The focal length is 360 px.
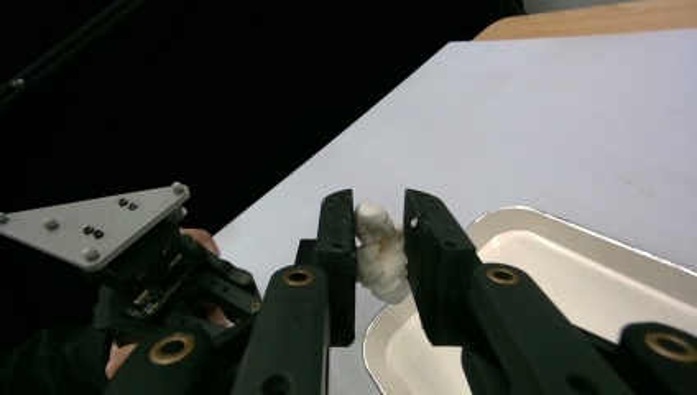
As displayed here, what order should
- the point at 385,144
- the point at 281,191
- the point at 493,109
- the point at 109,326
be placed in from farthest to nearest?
1. the point at 281,191
2. the point at 385,144
3. the point at 493,109
4. the point at 109,326

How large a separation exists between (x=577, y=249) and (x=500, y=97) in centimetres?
22.0

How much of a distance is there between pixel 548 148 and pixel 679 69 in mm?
110

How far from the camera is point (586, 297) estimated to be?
0.635 ft

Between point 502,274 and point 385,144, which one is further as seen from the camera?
point 385,144

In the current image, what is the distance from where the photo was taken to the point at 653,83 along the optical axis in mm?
278

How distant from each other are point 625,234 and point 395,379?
161mm

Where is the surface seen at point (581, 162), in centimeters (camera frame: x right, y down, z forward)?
(17.3, -2.6, 26.3)

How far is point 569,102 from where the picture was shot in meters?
0.315

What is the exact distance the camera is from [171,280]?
0.197 m

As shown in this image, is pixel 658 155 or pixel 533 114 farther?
pixel 533 114

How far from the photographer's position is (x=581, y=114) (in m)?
0.297

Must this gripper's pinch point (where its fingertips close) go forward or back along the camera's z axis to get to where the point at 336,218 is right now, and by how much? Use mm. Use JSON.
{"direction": "back", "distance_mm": 22}

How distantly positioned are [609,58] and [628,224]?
201mm

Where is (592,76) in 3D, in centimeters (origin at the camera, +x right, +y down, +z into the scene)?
(22.3, -11.0, 32.3)

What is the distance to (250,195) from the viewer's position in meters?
1.204

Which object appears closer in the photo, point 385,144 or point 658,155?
point 658,155

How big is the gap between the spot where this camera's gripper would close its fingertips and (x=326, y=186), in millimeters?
343

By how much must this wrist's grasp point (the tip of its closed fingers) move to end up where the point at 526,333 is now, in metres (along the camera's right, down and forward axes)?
(0.018, 0.014, -0.058)

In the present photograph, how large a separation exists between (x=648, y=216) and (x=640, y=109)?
107mm

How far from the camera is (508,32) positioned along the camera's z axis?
1.674ft

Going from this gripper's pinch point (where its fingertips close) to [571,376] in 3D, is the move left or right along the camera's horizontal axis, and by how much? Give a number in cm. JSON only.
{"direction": "right", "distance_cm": 2.1}

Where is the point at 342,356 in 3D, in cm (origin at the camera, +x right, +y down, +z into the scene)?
(-0.4, 11.4, 25.6)

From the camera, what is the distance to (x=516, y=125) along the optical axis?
1.094 feet

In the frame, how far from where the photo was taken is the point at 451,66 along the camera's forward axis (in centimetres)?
50.9

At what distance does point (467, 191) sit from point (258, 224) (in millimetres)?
281

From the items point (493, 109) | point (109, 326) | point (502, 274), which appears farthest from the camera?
point (493, 109)
